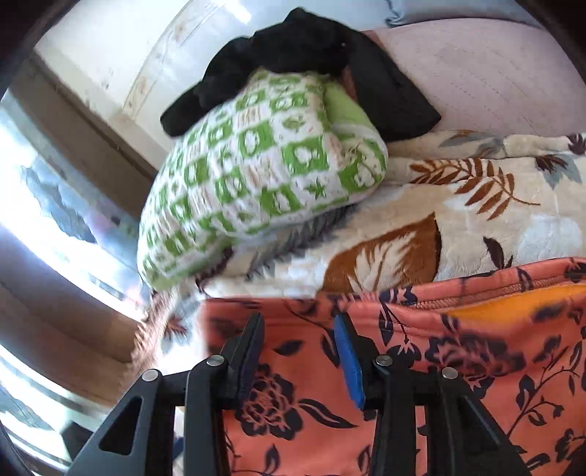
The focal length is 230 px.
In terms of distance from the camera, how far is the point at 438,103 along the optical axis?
20.1 cm

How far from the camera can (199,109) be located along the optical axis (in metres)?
0.281

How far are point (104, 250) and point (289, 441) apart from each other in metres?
0.900

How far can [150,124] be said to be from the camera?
680 millimetres

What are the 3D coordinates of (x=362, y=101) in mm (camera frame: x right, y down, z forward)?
(93, -224, 255)

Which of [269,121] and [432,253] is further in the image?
[269,121]

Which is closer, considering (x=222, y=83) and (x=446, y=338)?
(x=446, y=338)

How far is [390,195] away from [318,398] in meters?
0.244

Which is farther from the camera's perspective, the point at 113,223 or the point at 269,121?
the point at 113,223

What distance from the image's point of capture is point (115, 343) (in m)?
0.605

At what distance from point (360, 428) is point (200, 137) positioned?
0.379 m

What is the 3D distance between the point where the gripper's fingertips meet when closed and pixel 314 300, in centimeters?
8.8

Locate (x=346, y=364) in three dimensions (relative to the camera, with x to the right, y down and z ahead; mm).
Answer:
(20, 43, 83)

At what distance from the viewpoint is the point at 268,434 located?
152 millimetres

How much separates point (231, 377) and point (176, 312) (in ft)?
1.367

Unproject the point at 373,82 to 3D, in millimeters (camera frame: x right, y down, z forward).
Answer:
(104, -241, 226)

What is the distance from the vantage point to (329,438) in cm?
13.4

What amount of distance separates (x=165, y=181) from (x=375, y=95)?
0.337m

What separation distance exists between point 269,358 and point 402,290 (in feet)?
0.438

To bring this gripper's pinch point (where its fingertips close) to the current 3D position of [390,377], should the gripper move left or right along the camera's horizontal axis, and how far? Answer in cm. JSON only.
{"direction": "right", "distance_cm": 2.9}

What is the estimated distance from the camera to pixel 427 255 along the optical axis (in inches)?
7.32

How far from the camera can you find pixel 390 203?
25.7 cm

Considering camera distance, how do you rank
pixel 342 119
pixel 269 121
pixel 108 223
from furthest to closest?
pixel 108 223, pixel 342 119, pixel 269 121

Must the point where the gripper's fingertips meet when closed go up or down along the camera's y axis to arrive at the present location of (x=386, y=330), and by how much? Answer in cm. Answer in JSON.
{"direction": "down", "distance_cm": 2.1}

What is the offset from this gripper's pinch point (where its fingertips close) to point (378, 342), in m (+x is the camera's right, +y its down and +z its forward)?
(0.063, 0.030, 0.031)

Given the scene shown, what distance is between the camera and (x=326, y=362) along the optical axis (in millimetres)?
177

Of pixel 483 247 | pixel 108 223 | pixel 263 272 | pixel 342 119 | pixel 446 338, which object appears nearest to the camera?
pixel 446 338
